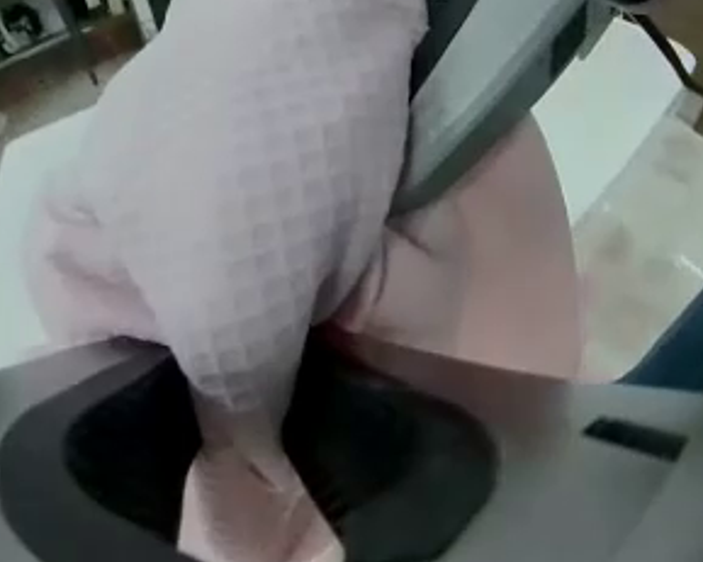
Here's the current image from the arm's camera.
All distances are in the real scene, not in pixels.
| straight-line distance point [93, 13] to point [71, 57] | 0.41 m |
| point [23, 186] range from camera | 0.48 m |
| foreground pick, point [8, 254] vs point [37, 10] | point [8, 254] |
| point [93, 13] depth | 1.79 m |
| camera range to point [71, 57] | 1.82 m |
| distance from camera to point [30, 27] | 1.63 m |
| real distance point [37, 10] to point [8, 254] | 2.84 m |
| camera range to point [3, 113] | 1.63 m |
